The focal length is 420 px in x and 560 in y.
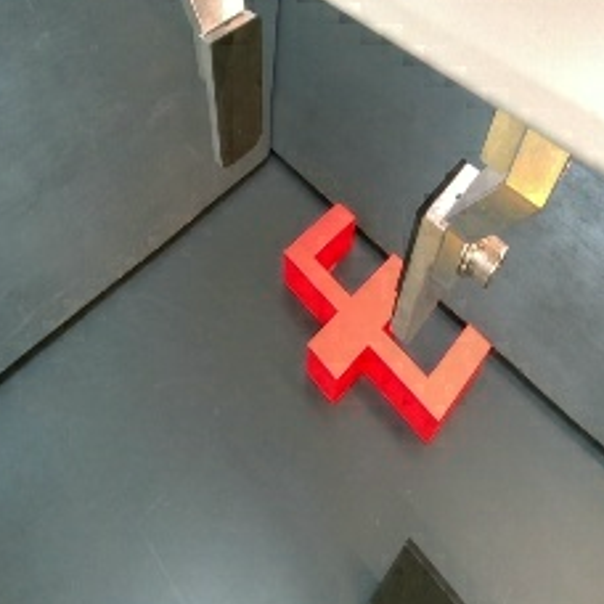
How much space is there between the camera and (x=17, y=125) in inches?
12.05

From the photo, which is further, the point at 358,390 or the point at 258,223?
the point at 258,223

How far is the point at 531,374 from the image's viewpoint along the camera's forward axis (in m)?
0.32

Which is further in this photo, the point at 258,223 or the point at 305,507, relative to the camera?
the point at 258,223

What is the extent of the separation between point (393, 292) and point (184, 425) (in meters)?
0.18

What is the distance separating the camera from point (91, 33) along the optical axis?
1.086 feet

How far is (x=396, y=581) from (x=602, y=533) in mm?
151

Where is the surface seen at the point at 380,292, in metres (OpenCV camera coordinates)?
(0.061, -0.005, 0.330)

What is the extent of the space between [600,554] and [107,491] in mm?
330

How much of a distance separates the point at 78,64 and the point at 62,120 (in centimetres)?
3.7

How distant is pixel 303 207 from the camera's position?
1.356 feet

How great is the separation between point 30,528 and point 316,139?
0.34m

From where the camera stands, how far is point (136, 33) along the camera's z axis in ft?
1.15

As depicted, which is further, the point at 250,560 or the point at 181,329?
the point at 181,329

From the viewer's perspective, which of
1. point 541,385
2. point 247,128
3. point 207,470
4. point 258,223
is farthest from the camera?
point 258,223

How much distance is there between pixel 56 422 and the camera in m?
0.30

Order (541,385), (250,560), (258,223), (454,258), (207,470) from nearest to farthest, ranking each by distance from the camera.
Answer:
(454,258)
(250,560)
(207,470)
(541,385)
(258,223)

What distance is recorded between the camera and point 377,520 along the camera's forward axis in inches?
11.02

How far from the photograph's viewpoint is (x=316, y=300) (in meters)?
0.34

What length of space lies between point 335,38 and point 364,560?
1.134ft

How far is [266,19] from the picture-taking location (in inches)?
16.65

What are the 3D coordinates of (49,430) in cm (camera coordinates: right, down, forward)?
(-18.8, 7.2, 30.0)

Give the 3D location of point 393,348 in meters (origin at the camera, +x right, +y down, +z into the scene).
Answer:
(0.067, 0.026, 0.306)
